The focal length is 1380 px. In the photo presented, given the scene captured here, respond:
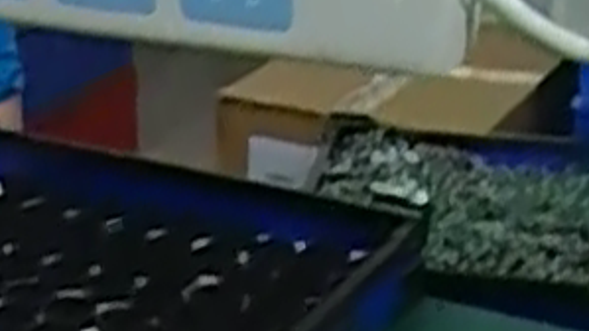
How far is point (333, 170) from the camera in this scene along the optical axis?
1692mm

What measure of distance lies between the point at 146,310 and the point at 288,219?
0.196 m

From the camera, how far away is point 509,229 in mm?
1523

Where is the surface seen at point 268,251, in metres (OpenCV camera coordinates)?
(-0.026, 0.085, 1.375)

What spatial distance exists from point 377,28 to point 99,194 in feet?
3.847

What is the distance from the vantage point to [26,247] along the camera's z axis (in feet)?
4.590

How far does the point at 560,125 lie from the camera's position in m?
1.872

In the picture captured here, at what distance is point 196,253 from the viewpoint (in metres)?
1.387

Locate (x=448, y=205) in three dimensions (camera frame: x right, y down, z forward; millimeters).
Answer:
(171, 45, 1557)

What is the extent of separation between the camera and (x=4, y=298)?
1.304m

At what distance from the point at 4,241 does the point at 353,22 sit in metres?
1.103

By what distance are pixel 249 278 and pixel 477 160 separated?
1.510ft

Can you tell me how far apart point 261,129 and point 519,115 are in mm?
352

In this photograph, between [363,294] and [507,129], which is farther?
[507,129]

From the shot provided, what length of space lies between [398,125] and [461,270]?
432 millimetres

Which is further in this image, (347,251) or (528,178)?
(528,178)

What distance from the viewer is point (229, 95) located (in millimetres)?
2027

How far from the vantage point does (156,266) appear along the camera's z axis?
1.378 meters

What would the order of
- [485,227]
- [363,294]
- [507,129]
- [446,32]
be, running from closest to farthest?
1. [446,32]
2. [363,294]
3. [485,227]
4. [507,129]

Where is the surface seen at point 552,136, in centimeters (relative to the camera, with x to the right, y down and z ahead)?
(33.6, -3.7, 183.4)

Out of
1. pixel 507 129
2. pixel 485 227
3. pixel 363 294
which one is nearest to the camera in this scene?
pixel 363 294

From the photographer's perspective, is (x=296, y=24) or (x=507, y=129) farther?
(x=507, y=129)

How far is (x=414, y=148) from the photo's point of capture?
1749mm
